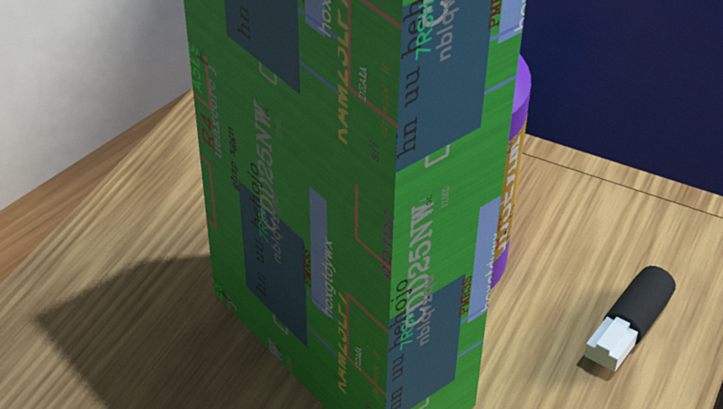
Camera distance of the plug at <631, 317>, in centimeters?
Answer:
41.3 centimeters.
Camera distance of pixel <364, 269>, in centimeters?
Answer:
33.4 centimeters.
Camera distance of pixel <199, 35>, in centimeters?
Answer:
35.2 centimeters.
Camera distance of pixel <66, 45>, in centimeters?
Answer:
90.7 centimeters.
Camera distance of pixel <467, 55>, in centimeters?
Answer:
29.0 centimeters.
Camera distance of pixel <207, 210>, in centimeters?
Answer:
40.7 centimeters.
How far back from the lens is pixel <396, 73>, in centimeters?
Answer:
27.9 centimeters.
